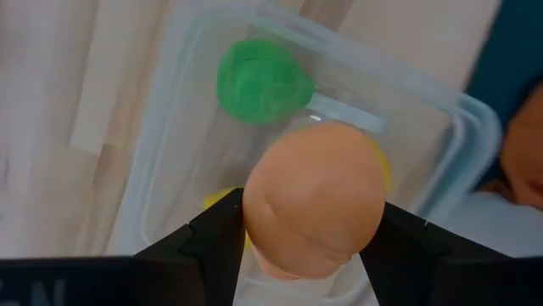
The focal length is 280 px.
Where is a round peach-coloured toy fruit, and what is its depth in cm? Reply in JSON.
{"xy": [314, 194], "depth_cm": 7.9}
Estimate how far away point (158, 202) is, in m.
0.224
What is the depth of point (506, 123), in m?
0.205
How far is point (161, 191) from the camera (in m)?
0.220
